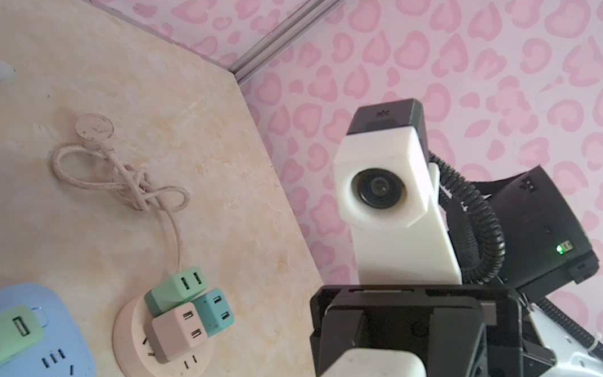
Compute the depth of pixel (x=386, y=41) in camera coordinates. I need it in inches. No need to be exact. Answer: I'd estimate 32 inches.
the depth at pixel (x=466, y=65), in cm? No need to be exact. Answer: The camera is 73 centimeters from pixel (x=466, y=65).
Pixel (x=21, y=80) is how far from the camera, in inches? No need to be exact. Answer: About 18 inches from the camera.
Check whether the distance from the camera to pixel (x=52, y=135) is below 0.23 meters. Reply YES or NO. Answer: NO.
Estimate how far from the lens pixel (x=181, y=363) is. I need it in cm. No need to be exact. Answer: Roughly 39 centimeters.
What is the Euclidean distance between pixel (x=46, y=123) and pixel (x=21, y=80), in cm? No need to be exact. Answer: Estimated: 5 centimeters.
